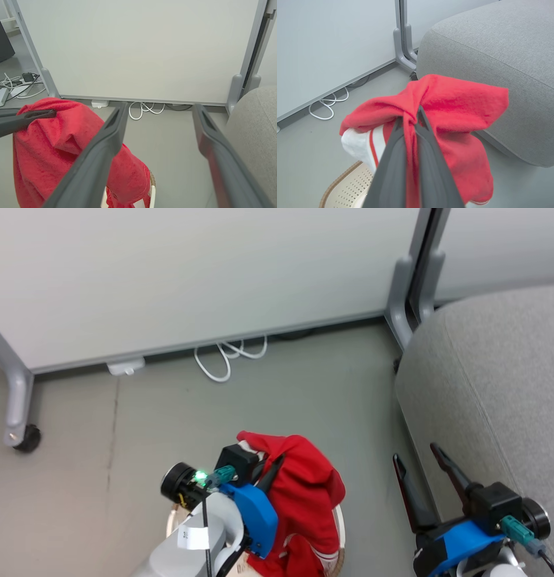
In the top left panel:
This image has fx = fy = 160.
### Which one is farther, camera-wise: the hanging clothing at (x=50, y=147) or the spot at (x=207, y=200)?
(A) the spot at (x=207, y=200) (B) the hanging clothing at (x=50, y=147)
(A) the spot at (x=207, y=200)

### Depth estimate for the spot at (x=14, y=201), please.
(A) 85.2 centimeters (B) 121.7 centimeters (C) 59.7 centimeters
(C) 59.7 centimeters

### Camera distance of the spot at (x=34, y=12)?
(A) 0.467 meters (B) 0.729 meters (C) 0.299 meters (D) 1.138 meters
(B) 0.729 meters

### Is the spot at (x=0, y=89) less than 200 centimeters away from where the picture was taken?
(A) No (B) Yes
(B) Yes

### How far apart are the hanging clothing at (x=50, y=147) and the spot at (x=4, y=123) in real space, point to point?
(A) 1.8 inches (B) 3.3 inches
(A) 1.8 inches

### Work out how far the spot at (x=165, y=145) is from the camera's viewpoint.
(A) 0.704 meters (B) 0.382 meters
(A) 0.704 meters

